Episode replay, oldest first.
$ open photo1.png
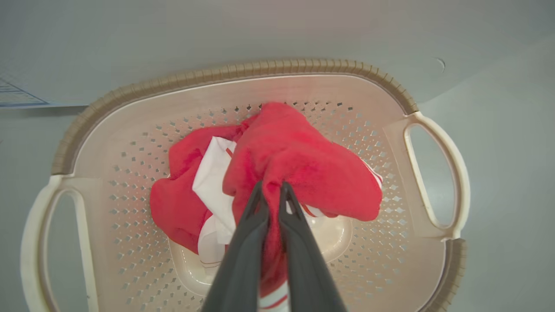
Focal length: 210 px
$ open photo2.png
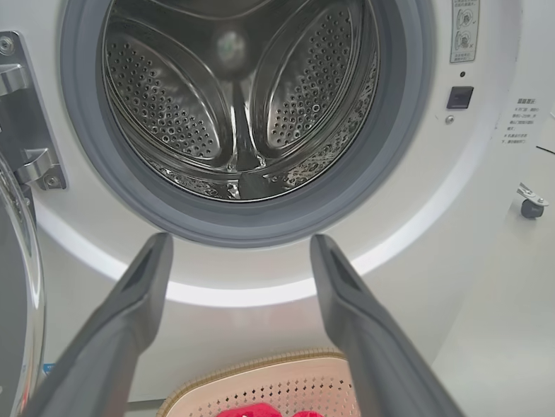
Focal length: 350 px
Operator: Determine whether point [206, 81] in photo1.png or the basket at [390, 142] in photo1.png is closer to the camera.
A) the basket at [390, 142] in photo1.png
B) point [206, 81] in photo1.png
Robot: B) point [206, 81] in photo1.png
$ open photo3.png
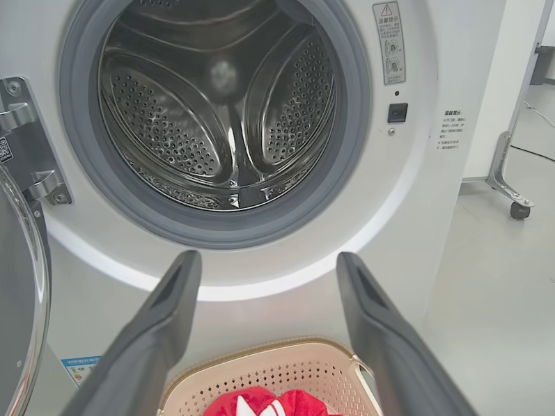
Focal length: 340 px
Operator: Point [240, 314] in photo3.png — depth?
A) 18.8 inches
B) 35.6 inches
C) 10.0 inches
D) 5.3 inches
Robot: A) 18.8 inches
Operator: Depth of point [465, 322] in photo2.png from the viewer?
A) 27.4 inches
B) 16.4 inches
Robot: A) 27.4 inches
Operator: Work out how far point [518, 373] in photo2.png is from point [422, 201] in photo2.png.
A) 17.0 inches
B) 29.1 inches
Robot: A) 17.0 inches
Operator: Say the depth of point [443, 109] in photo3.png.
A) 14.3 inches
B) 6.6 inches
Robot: A) 14.3 inches
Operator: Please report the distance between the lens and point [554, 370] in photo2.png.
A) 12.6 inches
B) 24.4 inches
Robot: B) 24.4 inches
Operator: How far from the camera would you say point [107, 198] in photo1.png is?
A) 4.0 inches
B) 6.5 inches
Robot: B) 6.5 inches
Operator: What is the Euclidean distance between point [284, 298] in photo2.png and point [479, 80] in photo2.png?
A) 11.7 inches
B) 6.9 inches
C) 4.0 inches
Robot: A) 11.7 inches
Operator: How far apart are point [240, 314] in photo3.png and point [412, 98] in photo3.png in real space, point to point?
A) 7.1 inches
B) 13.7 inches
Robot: B) 13.7 inches
